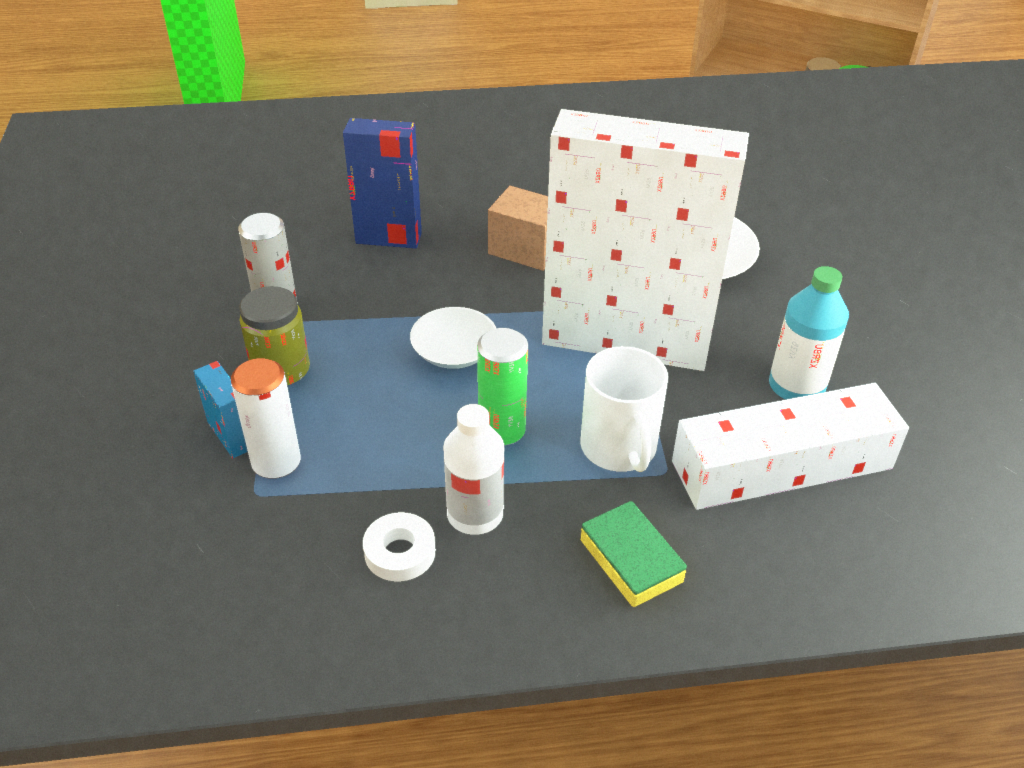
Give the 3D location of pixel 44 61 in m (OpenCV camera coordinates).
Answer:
(-1.429, -0.986, 3.159)

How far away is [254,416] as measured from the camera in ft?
3.42

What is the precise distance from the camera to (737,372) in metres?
1.24

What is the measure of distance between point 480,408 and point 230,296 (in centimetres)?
49.9

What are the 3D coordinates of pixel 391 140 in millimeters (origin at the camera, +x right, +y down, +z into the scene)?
(-152, -306, 1300)

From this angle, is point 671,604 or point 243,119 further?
point 243,119

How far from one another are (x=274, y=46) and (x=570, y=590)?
268.8 centimetres

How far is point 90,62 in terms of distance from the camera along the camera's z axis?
315.8 centimetres

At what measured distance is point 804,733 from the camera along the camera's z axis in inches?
63.28

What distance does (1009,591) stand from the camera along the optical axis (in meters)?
1.02

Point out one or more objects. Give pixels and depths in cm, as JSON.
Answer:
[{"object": "box", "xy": [787, 445], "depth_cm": 106.8}]

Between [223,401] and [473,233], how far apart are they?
491mm

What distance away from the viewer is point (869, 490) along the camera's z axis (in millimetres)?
1112

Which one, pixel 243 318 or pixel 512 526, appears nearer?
pixel 512 526

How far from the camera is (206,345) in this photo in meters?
1.27

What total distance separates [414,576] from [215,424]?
0.29 metres

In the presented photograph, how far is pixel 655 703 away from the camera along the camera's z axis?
164.1cm

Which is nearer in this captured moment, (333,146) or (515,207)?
(515,207)
